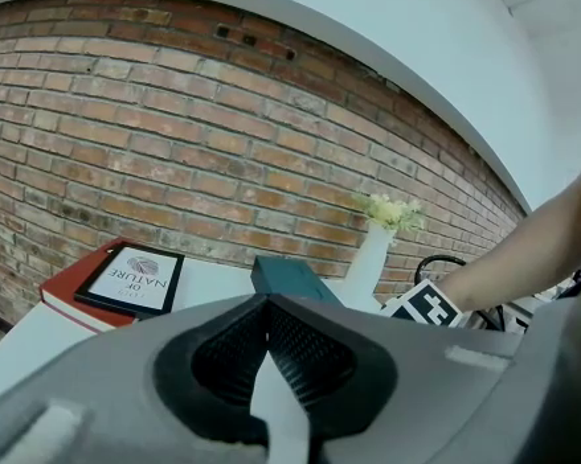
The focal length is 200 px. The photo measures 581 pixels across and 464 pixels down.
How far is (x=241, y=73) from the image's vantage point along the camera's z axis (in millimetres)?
405

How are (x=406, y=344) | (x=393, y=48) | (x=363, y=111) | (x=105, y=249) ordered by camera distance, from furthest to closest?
(x=363, y=111) → (x=393, y=48) → (x=105, y=249) → (x=406, y=344)

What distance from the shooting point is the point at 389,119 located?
1.924 feet

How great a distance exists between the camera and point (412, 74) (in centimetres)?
42.6

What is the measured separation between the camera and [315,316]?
84 mm

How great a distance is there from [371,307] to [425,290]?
0.41m

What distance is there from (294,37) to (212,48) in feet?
0.78

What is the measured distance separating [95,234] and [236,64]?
2.042 feet

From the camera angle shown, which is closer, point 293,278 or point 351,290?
point 293,278

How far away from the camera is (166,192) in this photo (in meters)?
0.45

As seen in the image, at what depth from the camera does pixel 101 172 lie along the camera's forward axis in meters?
0.37

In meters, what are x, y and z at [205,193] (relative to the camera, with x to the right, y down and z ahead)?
(-0.221, -0.097, 0.484)

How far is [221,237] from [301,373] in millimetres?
498

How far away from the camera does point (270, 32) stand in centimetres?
38.1

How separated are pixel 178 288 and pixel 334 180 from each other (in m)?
0.51

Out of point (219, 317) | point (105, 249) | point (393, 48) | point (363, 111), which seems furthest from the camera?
point (363, 111)

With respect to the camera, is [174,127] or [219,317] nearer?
[219,317]

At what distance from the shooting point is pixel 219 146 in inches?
17.86

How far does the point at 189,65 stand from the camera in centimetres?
35.5

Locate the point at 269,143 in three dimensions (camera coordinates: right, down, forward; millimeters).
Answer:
(-53, -235, 493)

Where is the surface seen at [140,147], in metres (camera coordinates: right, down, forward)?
(-0.377, -0.206, 0.389)

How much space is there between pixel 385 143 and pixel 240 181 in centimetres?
49.9

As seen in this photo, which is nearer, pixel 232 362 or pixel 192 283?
pixel 232 362
